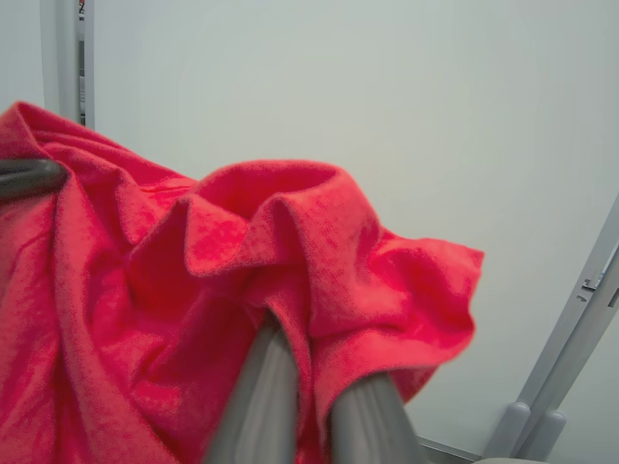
Prompt: Looking at this photo, would you say the spot at pixel (369,154) is nearer to the camera than the spot at pixel (461,428)?
Response: yes

Prompt: Which is farther from the spot the photo was taken from, the spot at pixel (562,72) or the spot at pixel (22,241)?
Response: the spot at pixel (562,72)

Prompt: The spot at pixel (211,82) vs the spot at pixel (89,276): is the first one nearer the camera?
Response: no

Prompt: From this vantage point, how far off is the spot at pixel (423,54)? Report lengths in centimetres.
Response: 47.3 cm

Prompt: Estimate the distance that separates the spot at pixel (211,82) and the spot at pixel (369,154). Report lengths in centimetres.
Response: 31.2 cm

Prompt: Find the real distance, not the image one, between the spot at pixel (461,428) and the spot at pixel (562,72). Report lengths in centimetres.
Response: 66.3 cm

